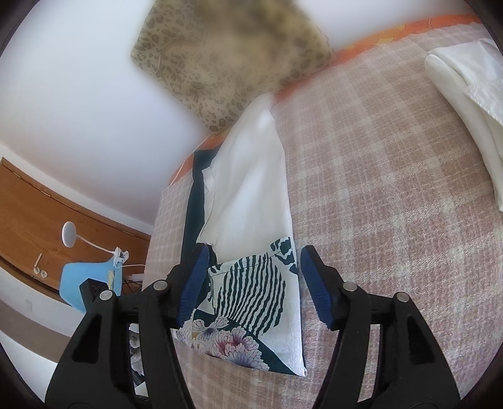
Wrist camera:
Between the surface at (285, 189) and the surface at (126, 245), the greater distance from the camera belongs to the surface at (126, 245).
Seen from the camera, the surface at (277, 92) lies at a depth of 0.339 m.
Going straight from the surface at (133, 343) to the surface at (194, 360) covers 0.147 m.
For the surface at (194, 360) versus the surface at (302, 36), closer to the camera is the surface at (194, 360).
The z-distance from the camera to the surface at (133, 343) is 0.231 m.
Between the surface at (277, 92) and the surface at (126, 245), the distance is 1.724 m.
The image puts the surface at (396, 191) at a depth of 0.135 m.
